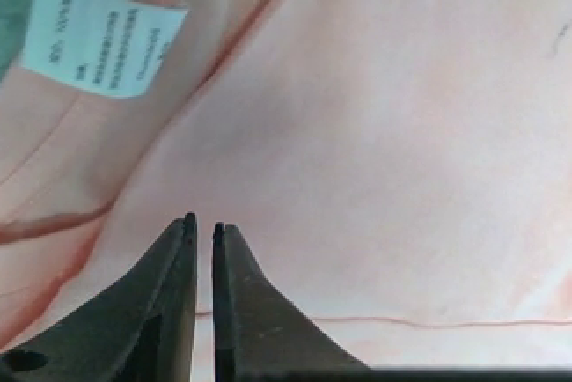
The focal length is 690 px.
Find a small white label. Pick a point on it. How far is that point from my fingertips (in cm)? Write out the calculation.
Where the fingertips would meet: at (204, 238), depth ≈ 14.9 cm
Small white label: at (95, 41), depth ≈ 17.1 cm
Forward = object depth - fingertip depth = 17.1 - 14.9 = 2.2 cm
Right of the fingertips ≈ -2.8 cm
Down from the fingertips ≈ -4.6 cm
Total distance = √(forward² + right² + down²) = √(2.2² + (-2.8)² + (-4.6)²) = 5.8 cm
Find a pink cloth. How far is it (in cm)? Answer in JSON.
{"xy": [477, 88], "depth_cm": 21.2}
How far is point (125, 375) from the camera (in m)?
0.071
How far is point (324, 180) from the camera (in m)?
0.213
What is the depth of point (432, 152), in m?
0.220
